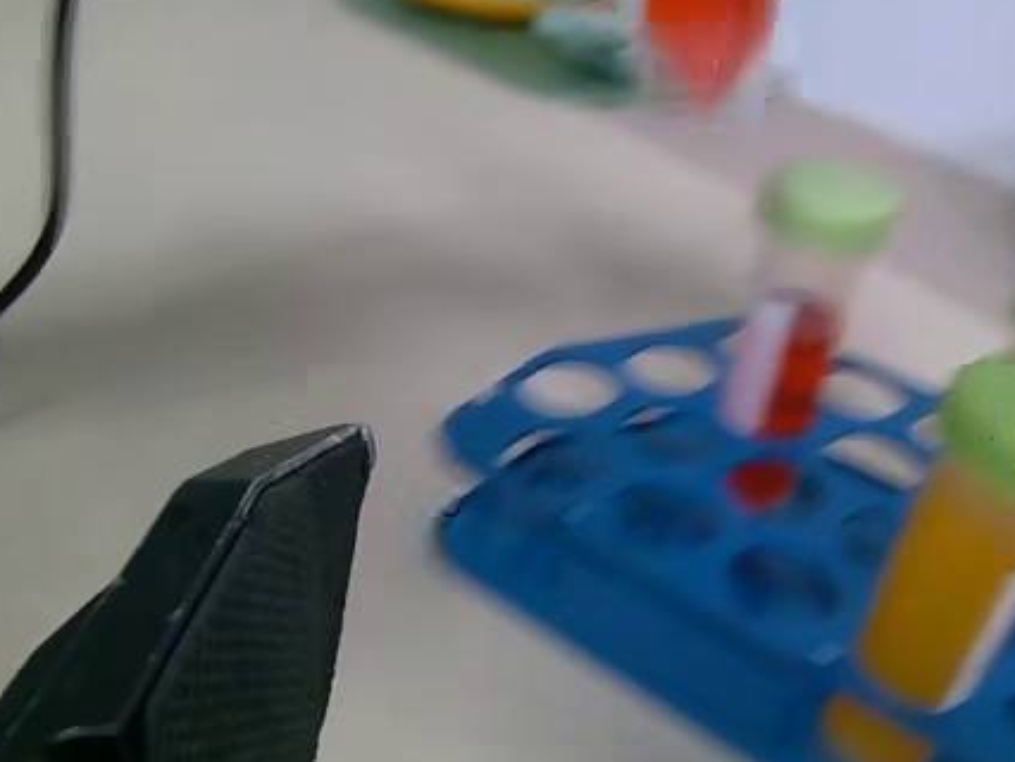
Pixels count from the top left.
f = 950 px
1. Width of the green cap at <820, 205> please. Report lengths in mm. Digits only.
34
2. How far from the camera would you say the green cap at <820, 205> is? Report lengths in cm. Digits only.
23.8
